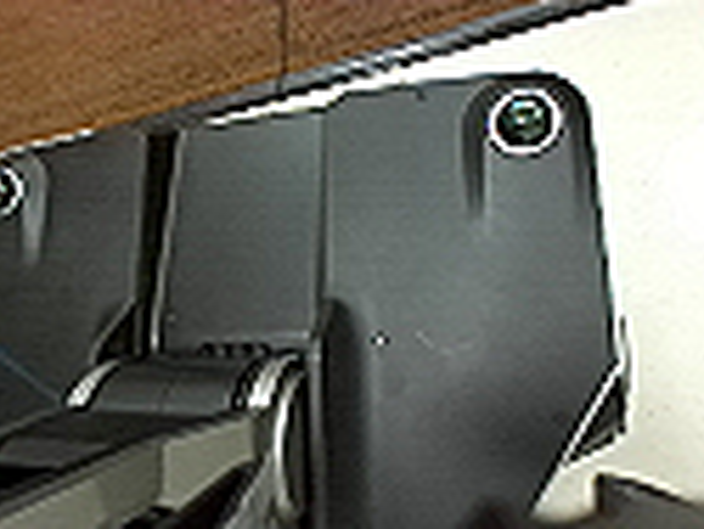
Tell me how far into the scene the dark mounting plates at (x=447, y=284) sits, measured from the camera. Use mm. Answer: Roughly 419 mm.
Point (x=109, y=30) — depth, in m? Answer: Roughly 0.82 m.
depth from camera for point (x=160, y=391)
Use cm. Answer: Roughly 36 cm.
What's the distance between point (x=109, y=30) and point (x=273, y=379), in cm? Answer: Roughly 73 cm.
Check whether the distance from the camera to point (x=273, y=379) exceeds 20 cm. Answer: Yep.
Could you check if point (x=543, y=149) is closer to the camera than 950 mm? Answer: Yep.
